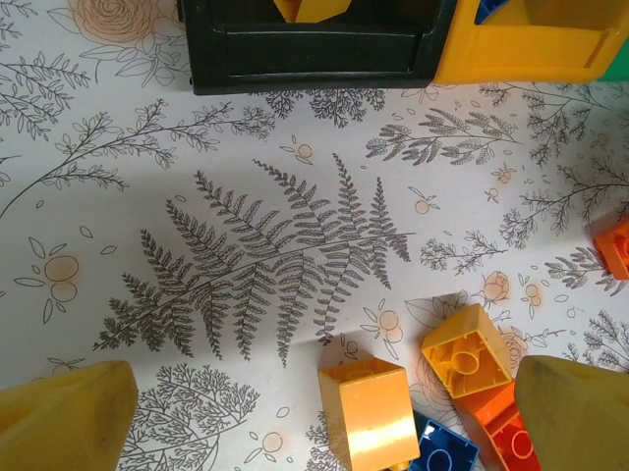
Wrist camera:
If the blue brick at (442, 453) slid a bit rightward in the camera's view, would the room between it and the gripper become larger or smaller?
larger
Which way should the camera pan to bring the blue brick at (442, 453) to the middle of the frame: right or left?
right
